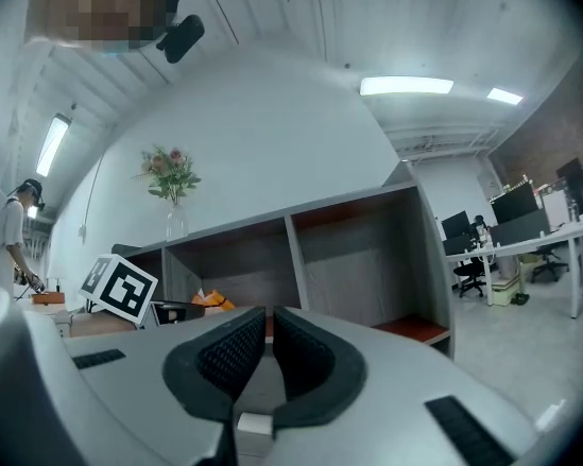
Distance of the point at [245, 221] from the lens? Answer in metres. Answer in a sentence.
From the viewpoint of this photo, the point at [245, 221] is 0.299m away.
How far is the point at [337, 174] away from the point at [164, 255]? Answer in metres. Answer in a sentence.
Measured point to point, the point at [337, 174] and the point at [164, 255] are 0.498m apart.
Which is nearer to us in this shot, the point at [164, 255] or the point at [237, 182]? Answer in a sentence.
Comparing how far the point at [164, 255] and the point at [237, 182] are from the camera, the nearer is the point at [164, 255].
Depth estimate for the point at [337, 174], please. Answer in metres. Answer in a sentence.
The picture puts the point at [337, 174] at a depth of 0.427m.
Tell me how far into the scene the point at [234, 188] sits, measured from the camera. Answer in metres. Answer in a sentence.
From where the picture was taken, the point at [234, 188] is about 0.471m away.
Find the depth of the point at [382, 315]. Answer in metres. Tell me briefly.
The camera depth at the point at [382, 315] is 0.341m.
